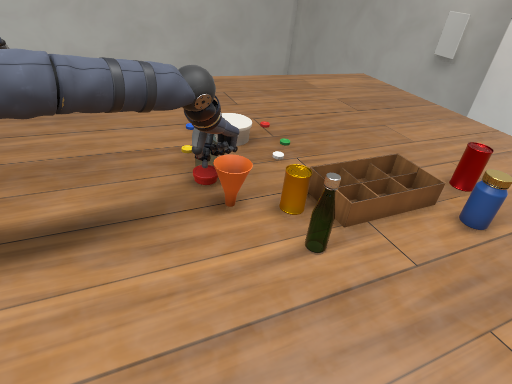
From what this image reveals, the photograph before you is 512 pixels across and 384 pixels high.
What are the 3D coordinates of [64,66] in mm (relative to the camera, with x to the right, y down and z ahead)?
(-225, -148, 400)

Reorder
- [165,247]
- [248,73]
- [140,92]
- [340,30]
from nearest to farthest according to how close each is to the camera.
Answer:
[140,92]
[165,247]
[340,30]
[248,73]

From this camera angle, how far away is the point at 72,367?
40.0 centimetres

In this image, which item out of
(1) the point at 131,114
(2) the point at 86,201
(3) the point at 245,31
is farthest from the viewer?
(3) the point at 245,31

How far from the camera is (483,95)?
1695 millimetres

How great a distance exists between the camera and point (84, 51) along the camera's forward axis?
3.307 metres

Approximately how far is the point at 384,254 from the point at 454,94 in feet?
7.612

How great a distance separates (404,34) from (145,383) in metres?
3.073

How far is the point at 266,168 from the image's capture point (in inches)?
33.41

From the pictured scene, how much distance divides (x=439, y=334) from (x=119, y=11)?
372.0 cm

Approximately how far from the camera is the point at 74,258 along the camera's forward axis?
54.0cm

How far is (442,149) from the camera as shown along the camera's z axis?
1067 mm

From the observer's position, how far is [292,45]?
164.51 inches

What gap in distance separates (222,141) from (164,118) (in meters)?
0.385

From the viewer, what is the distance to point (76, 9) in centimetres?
310.5

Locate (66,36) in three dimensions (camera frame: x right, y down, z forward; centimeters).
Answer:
(-177.3, -145.5, 318.1)

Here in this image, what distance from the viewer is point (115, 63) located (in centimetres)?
44.5

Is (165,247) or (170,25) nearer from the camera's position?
(165,247)

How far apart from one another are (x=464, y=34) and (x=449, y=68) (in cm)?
22.7

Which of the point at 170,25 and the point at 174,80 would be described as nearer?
the point at 174,80

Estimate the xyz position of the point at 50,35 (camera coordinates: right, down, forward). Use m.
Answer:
(-1.889, -1.439, 3.126)

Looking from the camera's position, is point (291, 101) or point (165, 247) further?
point (291, 101)

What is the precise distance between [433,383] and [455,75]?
2550mm
